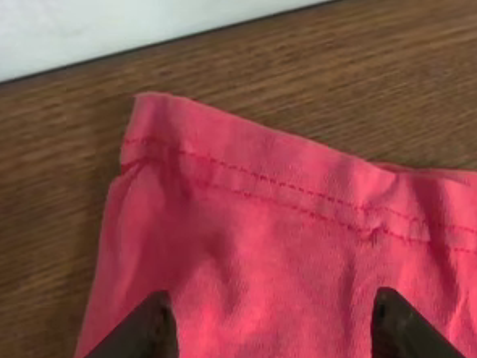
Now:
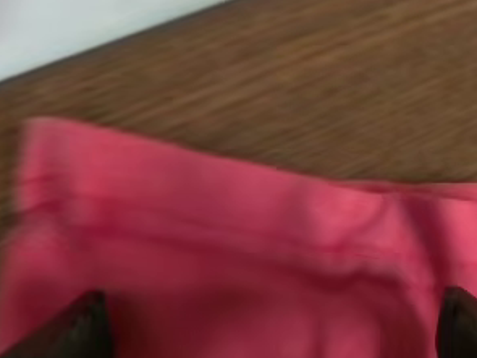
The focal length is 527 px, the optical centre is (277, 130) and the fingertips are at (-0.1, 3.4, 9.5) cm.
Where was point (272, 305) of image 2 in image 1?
[317, 245]
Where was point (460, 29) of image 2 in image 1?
[454, 56]
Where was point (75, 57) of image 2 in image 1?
[155, 46]
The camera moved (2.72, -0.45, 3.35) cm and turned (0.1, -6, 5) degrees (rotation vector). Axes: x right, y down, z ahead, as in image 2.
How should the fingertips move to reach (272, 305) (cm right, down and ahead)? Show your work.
In image 1: (317, 245)
Lens distortion: small
Corrected for the turn = (317, 245) rotated by (-0.1, 6, -5) degrees = (383, 241)
Shift in x = 383 - 272 = 111 px
Pixels from centre = 383 - 277 = 106 px
Depth = (focal length * move right - pixels from centre * move ahead) / shift = (527 * 2.72 - 106 * 3.35) / 111 = (1433.44 - 355.1) / 111 = 1078.34 / 111 = 9.7 cm
Right of the camera = (x - centre x) * depth / focal length = (272 - 277) * 9.7 / 527 = -0.1 cm
Down from the camera = (y - centre y) * depth / focal length = (305 - 130) * 9.7 / 527 = 3.2 cm
From the fingertips = (right, down, depth) - fingertips = (-0.1, 3.2, 9.7) - (-0.1, 3.4, 9.5) = (0.0, -0.2, 0.2) cm
Between the fingers? yes
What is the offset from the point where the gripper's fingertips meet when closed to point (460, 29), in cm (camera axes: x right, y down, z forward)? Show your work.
In image 1: (454, 56)
Lens distortion: small
Corrected for the turn = (454, 56) rotated by (-0.1, 6, -5) degrees = (510, 36)
Shift in x = 510 - 460 = 50 px
Pixels from centre = 510 - 277 = 233 px
Depth = (focal length * move right - pixels from centre * move ahead) / shift = (527 * 2.72 - 233 * 3.35) / 50 = (1433.44 - 780.55) / 50 = 652.89 / 50 = 13.1 cm
Right of the camera = (x - centre x) * depth / focal length = (460 - 277) * 13.1 / 527 = 4.5 cm
Down from the camera = (y - centre y) * depth / focal length = (29 - 130) * 13.1 / 527 = -2.5 cm
From the fingertips = (right, down, depth) - fingertips = (4.5, -2.5, 13.1) - (-0.1, 3.4, 9.5) = (4.6, -5.9, 3.6) cm
Between the fingers? no
